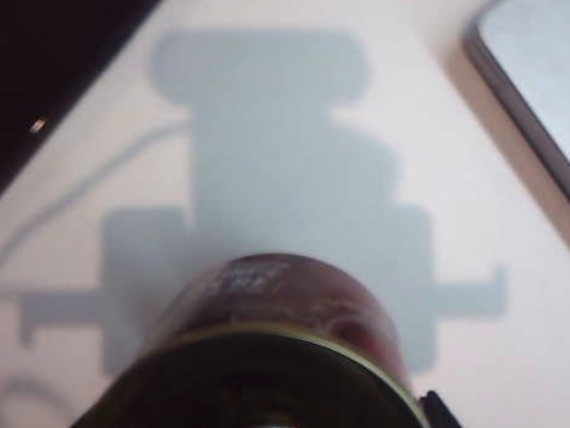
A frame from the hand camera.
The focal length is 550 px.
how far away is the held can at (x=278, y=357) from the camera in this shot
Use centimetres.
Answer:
7.6 cm.
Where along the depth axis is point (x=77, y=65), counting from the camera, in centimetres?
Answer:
Its depth is about 22.4 cm.
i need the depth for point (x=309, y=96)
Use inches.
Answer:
About 9.0 in from the camera.
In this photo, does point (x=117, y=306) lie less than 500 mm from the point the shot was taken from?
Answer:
Yes
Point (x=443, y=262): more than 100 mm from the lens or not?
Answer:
Yes
